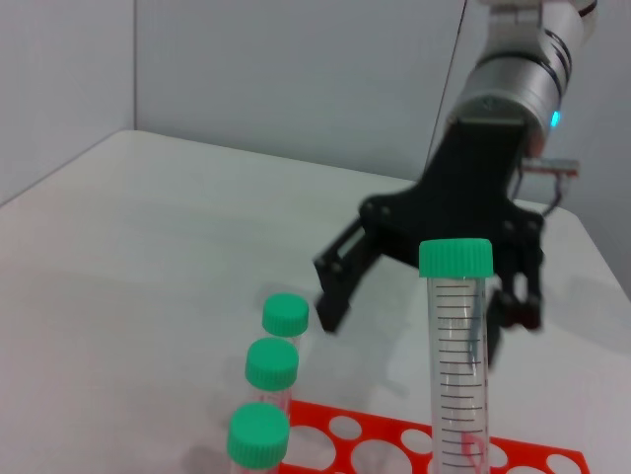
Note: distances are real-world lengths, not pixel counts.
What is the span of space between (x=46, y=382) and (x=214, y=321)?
117 millimetres

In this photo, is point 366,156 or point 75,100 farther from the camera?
point 366,156

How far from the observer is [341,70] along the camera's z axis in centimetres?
68.9

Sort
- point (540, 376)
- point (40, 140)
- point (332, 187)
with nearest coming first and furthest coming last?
1. point (540, 376)
2. point (40, 140)
3. point (332, 187)

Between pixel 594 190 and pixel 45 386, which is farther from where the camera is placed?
pixel 594 190

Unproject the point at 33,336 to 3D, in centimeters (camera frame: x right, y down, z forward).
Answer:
(-17.9, 6.3, 39.3)

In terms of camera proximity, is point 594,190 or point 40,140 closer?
point 40,140

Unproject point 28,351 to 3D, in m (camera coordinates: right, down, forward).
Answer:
(-0.176, 0.070, 0.381)

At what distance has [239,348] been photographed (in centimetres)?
41.3

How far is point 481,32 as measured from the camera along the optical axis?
2.151 feet

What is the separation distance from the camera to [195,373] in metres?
0.386

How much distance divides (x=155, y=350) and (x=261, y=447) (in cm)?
22.5

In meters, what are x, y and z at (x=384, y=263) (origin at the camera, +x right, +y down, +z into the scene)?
(0.069, 0.022, 0.547)

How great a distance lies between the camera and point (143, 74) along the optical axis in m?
0.716

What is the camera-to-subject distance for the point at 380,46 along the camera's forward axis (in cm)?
67.3

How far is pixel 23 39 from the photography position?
50.0cm

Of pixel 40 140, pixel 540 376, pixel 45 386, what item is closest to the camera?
pixel 45 386

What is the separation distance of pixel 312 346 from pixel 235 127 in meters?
0.384

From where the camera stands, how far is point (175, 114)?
0.734m

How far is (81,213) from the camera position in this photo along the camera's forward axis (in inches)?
21.18

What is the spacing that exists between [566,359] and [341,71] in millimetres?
398

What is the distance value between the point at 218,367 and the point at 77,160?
0.340m
